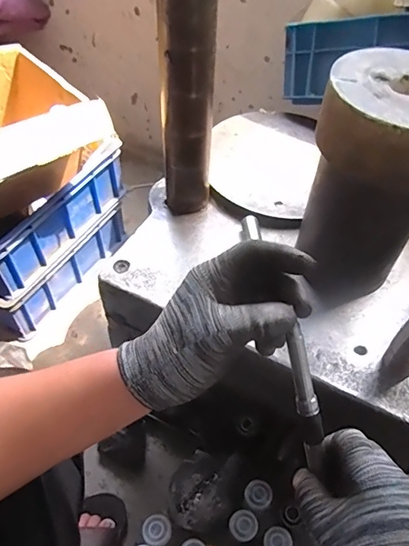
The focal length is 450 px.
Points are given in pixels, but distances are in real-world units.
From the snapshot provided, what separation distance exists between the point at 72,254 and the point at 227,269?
763 millimetres

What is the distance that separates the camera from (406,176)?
17.07 inches

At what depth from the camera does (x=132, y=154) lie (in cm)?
140.1

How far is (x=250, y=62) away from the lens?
43.57 inches

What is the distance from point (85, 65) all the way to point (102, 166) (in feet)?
1.650

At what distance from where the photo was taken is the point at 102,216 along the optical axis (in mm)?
1069

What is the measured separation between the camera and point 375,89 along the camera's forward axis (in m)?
0.428

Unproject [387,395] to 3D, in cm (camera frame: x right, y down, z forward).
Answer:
(20.8, 13.9, 50.3)

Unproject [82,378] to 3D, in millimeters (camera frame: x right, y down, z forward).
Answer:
(-93, 81, 347)

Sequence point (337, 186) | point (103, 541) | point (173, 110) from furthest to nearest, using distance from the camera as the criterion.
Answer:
1. point (103, 541)
2. point (173, 110)
3. point (337, 186)

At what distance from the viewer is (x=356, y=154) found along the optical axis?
17.24 inches

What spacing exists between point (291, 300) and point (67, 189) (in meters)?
0.707

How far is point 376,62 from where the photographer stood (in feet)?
1.513

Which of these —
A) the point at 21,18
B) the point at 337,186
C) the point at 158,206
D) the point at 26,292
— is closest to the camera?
the point at 337,186

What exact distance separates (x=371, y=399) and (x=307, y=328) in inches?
4.30

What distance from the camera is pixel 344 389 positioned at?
1.658 ft

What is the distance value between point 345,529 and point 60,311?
88.4cm

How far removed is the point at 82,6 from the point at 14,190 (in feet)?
2.159

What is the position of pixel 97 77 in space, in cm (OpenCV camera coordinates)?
(-30.5, -55.8, 132.8)

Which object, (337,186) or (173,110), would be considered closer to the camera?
(337,186)

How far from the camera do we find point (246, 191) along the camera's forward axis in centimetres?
68.5

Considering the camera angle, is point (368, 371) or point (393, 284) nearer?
point (368, 371)

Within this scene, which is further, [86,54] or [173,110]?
[86,54]
